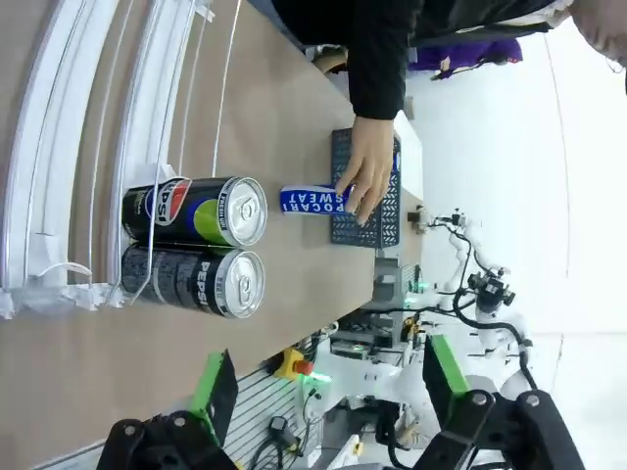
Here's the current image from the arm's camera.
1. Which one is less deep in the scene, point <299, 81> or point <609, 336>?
point <299, 81>
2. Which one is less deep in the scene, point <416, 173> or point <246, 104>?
point <246, 104>
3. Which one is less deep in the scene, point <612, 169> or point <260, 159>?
point <260, 159>
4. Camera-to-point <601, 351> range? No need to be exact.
3.4 meters
